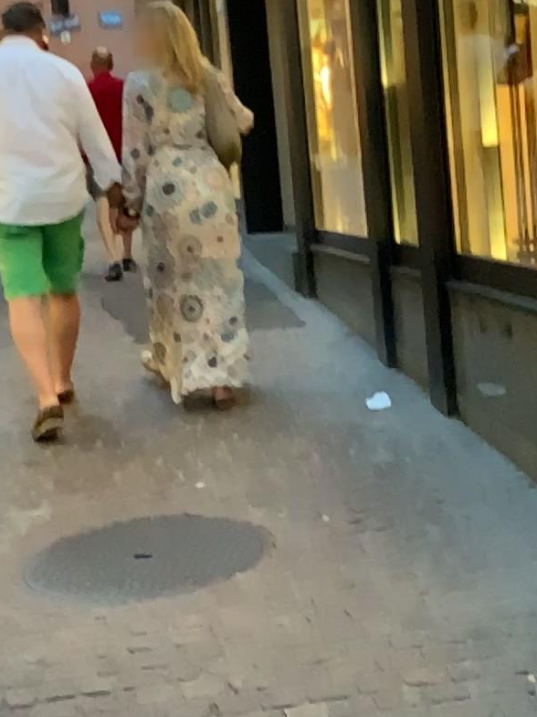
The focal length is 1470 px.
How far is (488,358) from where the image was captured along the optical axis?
16.6 ft

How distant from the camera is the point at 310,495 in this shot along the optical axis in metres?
4.60

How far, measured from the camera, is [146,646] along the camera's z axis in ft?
11.5

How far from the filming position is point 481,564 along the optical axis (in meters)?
3.84

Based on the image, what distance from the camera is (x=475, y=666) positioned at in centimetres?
321
